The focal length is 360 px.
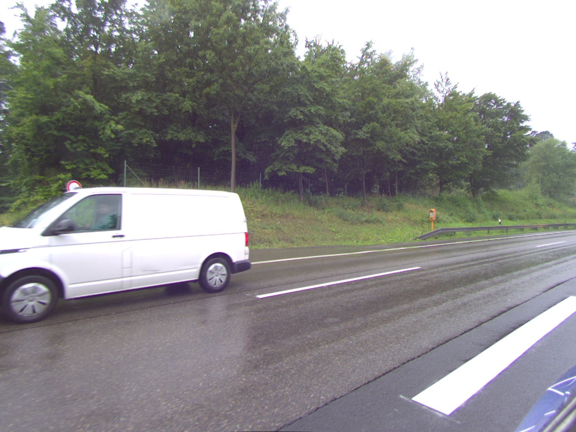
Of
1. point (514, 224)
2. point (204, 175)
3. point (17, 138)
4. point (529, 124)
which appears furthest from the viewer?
point (529, 124)

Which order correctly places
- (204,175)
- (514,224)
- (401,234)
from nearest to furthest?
(401,234) < (204,175) < (514,224)

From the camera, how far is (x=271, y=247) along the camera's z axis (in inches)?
635

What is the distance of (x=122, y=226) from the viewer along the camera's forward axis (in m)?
5.76

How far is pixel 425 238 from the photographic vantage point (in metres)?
23.6

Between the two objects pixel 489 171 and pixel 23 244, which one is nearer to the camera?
pixel 23 244

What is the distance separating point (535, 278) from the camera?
28.1ft

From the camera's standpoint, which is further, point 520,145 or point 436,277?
point 520,145

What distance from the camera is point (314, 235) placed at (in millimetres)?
18640

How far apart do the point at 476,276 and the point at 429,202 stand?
97.6ft

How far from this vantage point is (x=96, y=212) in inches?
219

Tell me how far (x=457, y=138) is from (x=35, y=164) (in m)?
38.8

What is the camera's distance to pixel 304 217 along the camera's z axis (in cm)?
2070

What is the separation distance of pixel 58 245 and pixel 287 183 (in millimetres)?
33911

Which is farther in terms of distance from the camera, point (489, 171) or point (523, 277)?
point (489, 171)

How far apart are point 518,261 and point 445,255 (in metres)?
2.29

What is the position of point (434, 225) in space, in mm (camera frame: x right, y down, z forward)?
(10999, 655, 27438)

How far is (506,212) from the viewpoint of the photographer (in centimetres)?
4069

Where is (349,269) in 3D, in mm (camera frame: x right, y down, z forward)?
(1610, 1371, 9617)

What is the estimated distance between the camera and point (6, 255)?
4.90 meters

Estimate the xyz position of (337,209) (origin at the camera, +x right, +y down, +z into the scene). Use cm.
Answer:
(328, -42, 2412)

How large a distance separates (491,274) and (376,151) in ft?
71.8

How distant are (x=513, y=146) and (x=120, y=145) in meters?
43.8
